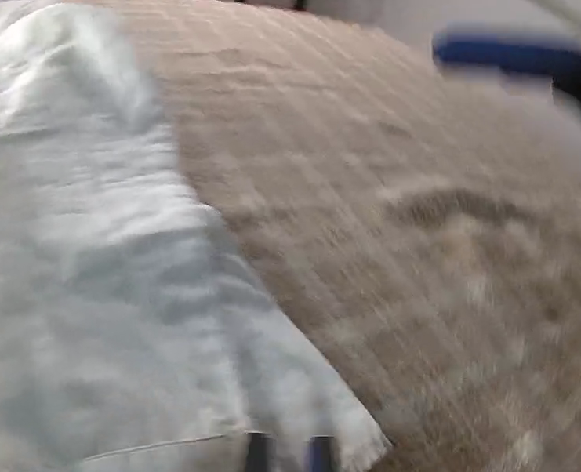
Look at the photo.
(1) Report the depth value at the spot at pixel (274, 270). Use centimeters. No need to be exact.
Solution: 22 centimeters
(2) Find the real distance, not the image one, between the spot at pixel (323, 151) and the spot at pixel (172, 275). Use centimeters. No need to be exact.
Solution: 16 centimeters
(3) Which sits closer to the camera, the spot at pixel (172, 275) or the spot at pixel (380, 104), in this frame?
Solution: the spot at pixel (172, 275)
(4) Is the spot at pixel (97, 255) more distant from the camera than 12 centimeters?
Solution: yep
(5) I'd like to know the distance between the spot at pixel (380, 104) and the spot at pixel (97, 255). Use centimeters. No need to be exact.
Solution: 32 centimeters
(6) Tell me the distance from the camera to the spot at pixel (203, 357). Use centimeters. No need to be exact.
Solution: 16 centimeters
